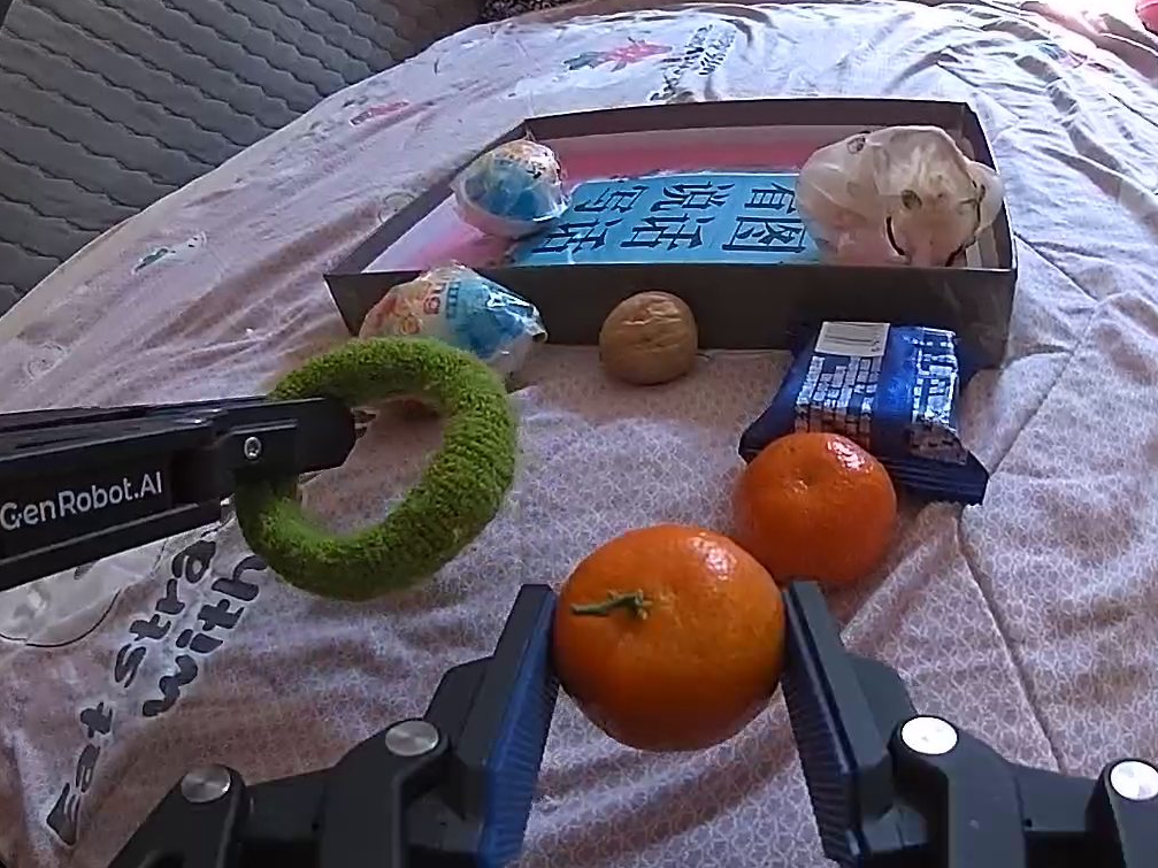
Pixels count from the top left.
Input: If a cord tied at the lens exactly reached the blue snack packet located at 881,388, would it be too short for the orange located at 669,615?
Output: no
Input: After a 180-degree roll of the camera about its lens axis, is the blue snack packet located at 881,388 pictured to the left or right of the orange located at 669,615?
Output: left
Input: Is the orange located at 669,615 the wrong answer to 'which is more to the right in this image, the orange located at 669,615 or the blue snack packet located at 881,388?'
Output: yes
